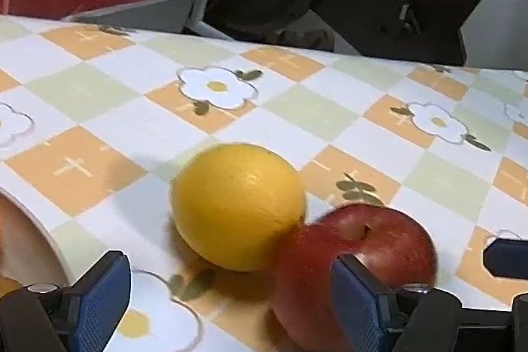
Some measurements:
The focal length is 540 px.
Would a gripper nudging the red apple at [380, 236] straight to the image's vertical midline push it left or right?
left
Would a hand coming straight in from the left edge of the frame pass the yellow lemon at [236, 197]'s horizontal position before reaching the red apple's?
yes
